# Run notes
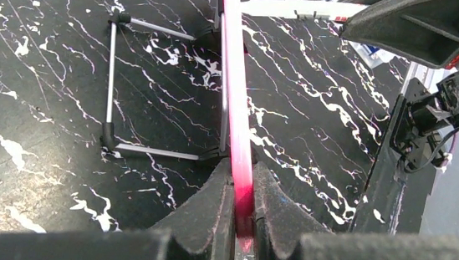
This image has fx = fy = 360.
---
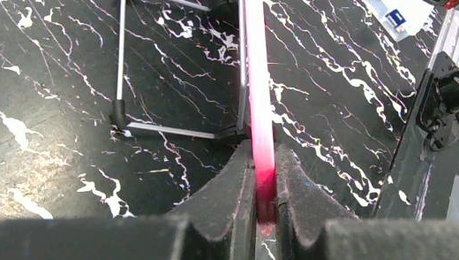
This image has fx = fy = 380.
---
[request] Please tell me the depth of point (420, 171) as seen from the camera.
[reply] Somewhere near 0.538m.
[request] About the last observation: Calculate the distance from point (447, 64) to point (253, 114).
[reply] Looks like 0.672m.
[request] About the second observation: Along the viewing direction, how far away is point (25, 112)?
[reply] 0.327m, roughly.
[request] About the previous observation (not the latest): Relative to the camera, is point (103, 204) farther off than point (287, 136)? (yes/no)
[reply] No.
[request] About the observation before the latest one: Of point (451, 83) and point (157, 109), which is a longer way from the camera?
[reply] That would be point (451, 83).
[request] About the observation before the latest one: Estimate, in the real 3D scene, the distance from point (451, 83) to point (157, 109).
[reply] Somewhere around 0.461m.
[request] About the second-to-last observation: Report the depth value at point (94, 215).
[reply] Approximately 0.326m.
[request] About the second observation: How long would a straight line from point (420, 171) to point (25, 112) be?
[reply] Roughly 0.498m in a straight line.
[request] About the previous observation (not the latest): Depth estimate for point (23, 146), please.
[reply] Its depth is about 0.317m.
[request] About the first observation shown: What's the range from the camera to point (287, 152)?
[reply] About 0.464m from the camera.
